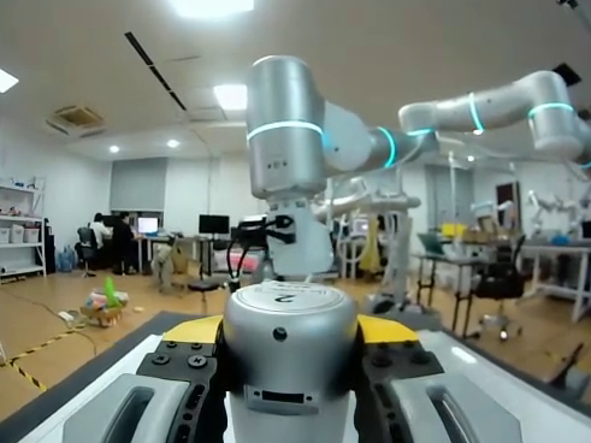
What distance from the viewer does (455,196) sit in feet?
13.629

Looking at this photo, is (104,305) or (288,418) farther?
(104,305)

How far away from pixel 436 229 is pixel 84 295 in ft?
20.071

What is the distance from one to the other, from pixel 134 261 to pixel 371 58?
16.386 feet

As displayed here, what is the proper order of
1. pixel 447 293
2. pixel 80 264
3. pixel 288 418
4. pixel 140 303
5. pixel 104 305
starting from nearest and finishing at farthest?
pixel 288 418, pixel 104 305, pixel 140 303, pixel 447 293, pixel 80 264

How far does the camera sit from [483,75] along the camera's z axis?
193.9 cm

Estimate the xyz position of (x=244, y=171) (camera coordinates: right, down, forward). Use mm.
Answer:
(-959, -942, 4712)

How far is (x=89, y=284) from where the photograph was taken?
2.877m

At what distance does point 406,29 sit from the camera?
1.591 metres

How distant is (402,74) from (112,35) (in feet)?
9.810

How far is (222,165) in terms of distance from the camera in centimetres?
465.5

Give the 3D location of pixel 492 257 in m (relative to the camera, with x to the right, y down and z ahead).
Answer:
(3.518, 0.687, 3.529)

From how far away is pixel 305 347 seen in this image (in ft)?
0.236

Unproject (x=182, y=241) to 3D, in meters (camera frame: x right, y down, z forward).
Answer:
(-1.936, 0.358, 4.072)

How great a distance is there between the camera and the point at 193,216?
4555 millimetres

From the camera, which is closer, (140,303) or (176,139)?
(140,303)

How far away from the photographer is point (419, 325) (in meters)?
0.503

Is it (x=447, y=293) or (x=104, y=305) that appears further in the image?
(x=447, y=293)

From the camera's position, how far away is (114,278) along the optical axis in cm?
345.9

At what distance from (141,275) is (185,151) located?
2.506m

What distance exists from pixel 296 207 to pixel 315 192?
1.21 inches

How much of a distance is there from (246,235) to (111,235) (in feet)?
16.227

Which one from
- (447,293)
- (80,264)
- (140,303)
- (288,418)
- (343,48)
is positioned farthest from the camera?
(80,264)
